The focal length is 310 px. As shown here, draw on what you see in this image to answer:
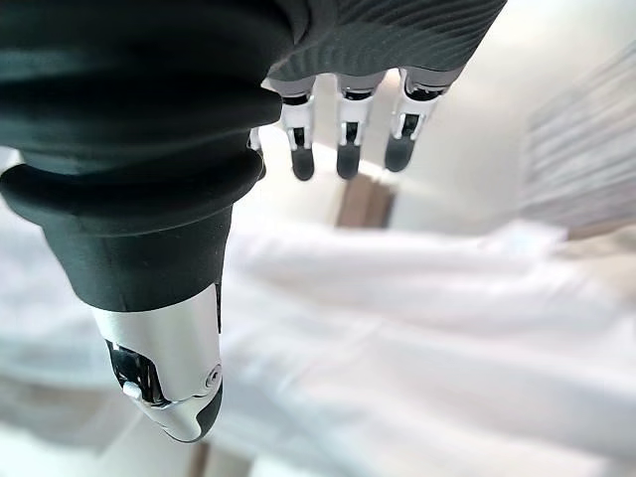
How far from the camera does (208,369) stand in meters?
0.076

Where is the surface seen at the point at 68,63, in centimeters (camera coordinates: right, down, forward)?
(-3.1, -2.4, 4.0)

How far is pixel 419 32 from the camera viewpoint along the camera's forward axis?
81mm

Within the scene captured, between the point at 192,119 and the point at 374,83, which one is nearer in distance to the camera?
the point at 192,119

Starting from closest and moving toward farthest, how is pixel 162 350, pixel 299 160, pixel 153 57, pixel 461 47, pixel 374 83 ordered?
1. pixel 153 57
2. pixel 162 350
3. pixel 461 47
4. pixel 374 83
5. pixel 299 160

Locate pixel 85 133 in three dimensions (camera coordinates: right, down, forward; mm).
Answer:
(-30, -16, 43)

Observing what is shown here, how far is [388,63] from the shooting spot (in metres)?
0.097

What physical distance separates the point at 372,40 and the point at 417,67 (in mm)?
25

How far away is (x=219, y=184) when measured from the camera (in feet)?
0.187

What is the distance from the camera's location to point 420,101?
14.1cm

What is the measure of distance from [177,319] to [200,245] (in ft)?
0.057

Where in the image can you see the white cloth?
(418,299)

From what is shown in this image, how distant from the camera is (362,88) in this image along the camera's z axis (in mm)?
129

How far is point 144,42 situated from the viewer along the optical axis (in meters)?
0.041

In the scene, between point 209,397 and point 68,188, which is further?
point 209,397

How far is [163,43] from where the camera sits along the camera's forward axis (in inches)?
1.68

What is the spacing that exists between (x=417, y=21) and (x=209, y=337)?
92 millimetres
